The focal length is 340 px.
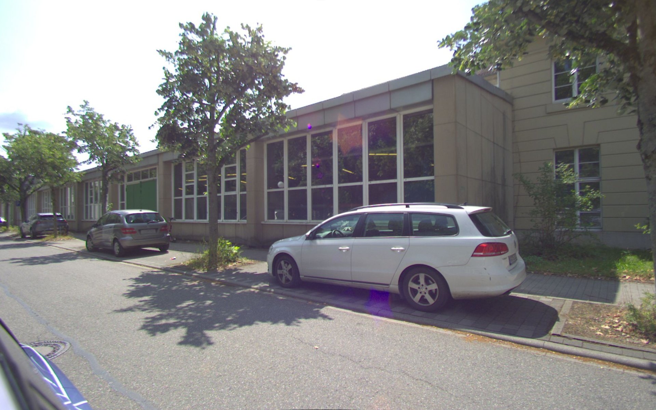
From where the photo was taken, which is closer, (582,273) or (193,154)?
(582,273)

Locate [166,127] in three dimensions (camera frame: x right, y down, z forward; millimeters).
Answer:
(-4778, -2265, 10420)

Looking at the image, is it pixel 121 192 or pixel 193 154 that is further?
pixel 121 192

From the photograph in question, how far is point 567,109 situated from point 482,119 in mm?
4319

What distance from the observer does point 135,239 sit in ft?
38.7

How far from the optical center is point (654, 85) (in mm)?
3731

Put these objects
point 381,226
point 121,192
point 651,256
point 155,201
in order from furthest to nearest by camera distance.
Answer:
point 121,192, point 155,201, point 651,256, point 381,226

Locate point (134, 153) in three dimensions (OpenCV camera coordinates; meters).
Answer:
(-9.18, -2.39, 16.57)

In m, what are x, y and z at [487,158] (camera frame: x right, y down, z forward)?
(4.79, -1.29, 9.93)

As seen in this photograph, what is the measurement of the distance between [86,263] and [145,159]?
33.1 feet

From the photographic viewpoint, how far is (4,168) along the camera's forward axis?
24.5m

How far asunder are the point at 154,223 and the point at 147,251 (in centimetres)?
123

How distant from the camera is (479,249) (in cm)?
435

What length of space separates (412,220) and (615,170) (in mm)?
9925

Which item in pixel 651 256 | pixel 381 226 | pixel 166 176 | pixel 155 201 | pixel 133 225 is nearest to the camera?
pixel 381 226

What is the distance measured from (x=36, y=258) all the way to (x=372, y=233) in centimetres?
1227

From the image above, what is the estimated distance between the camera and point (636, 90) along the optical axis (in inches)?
171

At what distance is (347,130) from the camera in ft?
52.0

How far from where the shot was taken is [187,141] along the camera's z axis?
10548mm

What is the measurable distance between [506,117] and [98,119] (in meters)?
16.4

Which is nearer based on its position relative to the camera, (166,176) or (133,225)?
(133,225)

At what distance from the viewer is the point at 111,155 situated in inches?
578

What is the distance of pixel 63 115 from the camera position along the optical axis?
14809 millimetres
